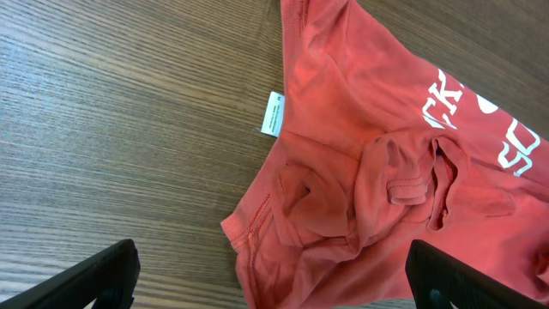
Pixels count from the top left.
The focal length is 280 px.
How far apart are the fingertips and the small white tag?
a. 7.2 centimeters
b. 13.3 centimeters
b
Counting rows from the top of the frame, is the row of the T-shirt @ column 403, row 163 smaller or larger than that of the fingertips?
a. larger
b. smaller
b
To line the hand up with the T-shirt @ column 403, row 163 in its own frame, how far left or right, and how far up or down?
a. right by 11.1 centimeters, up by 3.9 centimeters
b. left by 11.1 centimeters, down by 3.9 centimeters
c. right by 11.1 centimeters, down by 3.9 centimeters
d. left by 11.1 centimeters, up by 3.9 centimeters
c
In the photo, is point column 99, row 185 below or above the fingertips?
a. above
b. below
a
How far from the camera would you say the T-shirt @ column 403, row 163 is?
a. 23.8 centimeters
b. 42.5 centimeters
a
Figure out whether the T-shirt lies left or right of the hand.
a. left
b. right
b
